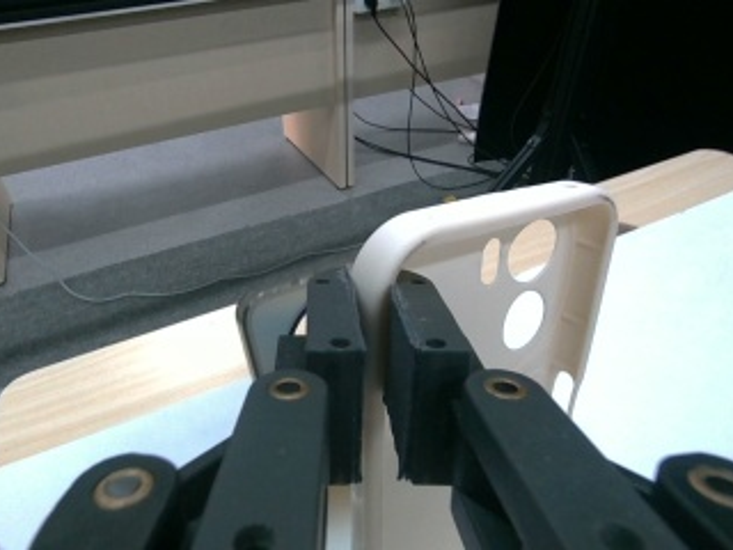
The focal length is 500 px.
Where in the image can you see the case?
(509, 303)

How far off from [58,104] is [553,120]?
1.37 meters

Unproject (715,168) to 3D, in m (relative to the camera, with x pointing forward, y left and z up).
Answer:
(0.604, -0.400, 0.123)

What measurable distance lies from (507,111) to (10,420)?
1.52 m

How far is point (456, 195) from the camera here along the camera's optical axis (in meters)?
1.82

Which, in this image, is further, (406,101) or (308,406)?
(406,101)

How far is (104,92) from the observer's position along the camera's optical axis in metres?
1.31

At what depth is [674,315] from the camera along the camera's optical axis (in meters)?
0.39

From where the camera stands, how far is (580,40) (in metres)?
1.31

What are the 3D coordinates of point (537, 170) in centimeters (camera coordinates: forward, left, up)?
(155.6, -51.4, 31.6)

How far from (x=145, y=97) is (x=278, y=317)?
144.5cm

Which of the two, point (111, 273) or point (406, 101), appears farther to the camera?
point (406, 101)

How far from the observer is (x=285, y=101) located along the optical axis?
1584mm

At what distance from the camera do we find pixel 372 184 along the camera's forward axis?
1.91 meters

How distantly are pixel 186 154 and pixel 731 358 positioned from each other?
2.14m

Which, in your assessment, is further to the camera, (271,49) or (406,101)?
(406,101)

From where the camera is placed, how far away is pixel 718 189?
0.57m

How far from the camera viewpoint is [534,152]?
4.993ft
